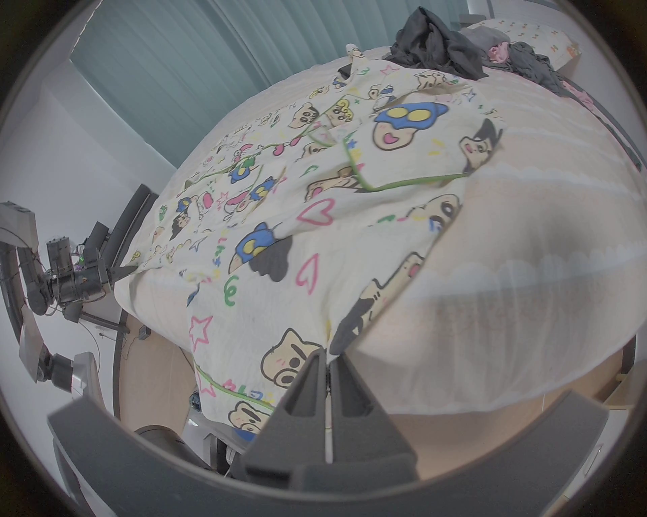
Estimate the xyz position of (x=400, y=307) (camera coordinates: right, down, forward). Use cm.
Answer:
(3.8, 2.4, 8.0)

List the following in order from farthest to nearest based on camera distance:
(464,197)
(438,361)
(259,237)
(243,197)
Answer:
(243,197), (259,237), (464,197), (438,361)

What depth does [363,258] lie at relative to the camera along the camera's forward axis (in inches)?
3.65

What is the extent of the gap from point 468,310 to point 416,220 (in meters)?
0.054

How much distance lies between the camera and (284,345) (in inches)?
3.49

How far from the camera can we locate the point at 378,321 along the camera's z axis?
0.080 meters

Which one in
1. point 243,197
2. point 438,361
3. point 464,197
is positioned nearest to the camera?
point 438,361

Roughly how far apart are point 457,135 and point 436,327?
11.5 cm

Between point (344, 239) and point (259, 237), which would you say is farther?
point (259, 237)

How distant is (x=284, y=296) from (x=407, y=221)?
8.2cm

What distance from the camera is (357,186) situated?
0.348ft

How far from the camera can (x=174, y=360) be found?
710mm

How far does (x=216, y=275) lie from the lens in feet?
0.410

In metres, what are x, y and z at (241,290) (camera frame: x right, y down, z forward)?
(-0.055, 0.022, 0.110)

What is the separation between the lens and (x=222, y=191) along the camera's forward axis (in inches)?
8.27

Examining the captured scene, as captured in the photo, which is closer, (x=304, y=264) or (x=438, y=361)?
(x=438, y=361)

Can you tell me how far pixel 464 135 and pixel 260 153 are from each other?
0.750 ft

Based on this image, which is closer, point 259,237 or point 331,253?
point 331,253

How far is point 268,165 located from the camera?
190mm

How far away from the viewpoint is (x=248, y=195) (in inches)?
6.93

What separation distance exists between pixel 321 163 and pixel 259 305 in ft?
0.372

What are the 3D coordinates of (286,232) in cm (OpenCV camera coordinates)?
(-2.4, -1.8, 11.6)

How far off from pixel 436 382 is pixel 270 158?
25.6cm
